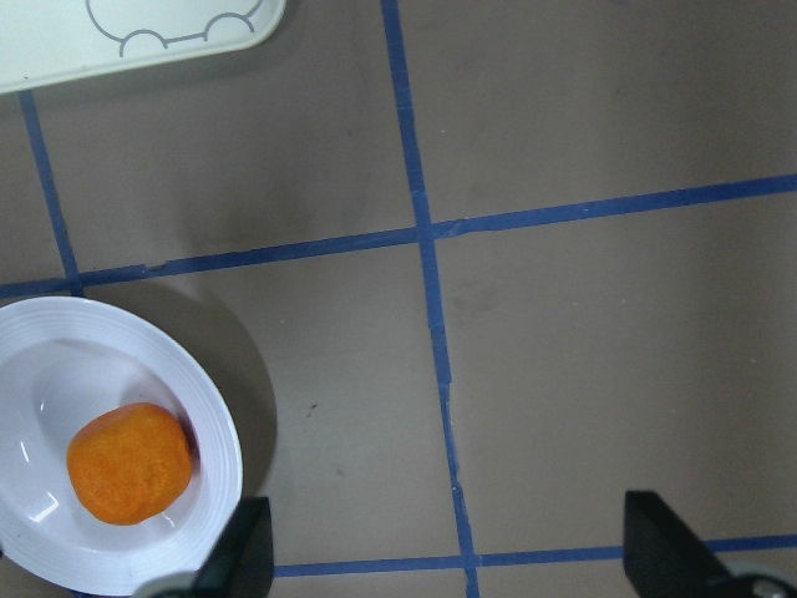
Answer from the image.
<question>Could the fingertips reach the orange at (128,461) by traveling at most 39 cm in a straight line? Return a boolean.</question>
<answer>true</answer>
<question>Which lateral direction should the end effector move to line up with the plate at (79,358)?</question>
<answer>left</answer>
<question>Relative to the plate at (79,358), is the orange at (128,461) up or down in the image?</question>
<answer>down</answer>
